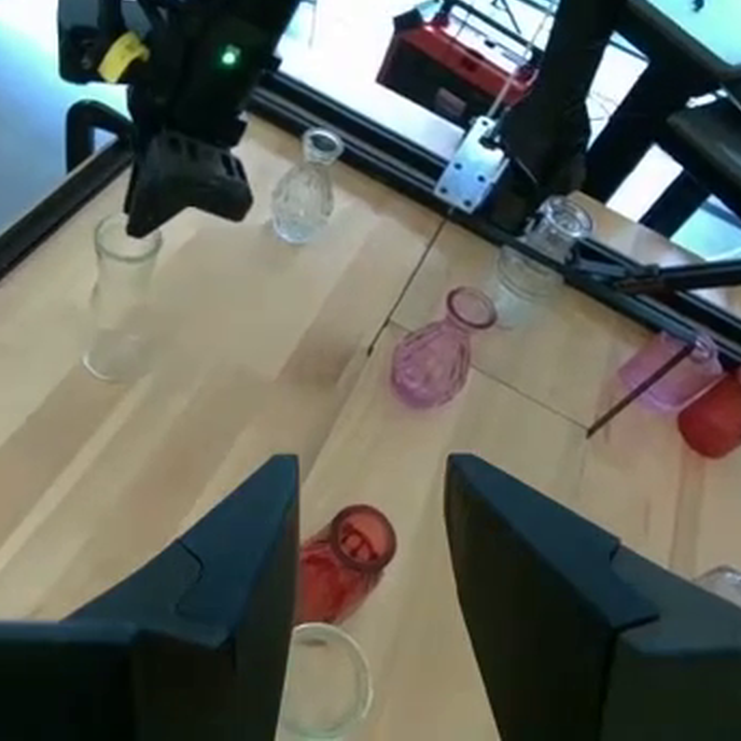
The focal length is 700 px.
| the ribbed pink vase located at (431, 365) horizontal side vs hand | right |
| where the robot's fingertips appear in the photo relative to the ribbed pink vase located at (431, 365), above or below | below |
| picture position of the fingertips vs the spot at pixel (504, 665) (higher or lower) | higher |
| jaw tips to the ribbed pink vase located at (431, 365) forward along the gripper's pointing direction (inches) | 16.0 |
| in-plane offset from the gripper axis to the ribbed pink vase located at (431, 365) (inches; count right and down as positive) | [3.3, 5.2] |
